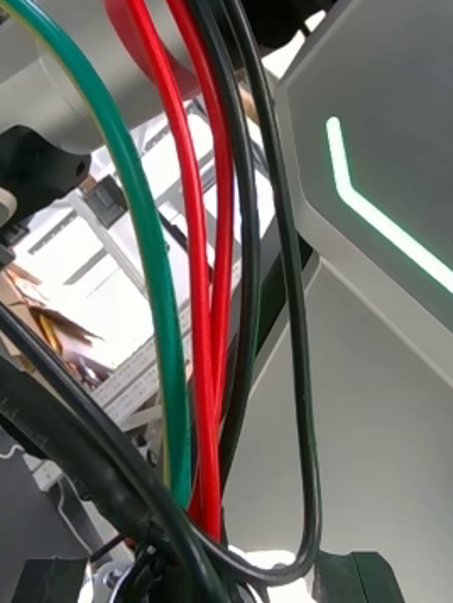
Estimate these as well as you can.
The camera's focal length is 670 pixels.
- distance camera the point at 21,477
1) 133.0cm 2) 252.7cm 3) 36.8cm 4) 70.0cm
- 2
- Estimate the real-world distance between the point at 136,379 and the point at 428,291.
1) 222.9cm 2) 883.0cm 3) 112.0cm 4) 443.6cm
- 1
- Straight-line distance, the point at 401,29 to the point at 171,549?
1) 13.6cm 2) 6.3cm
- 1
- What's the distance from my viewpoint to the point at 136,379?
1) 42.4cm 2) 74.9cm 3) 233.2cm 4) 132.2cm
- 3
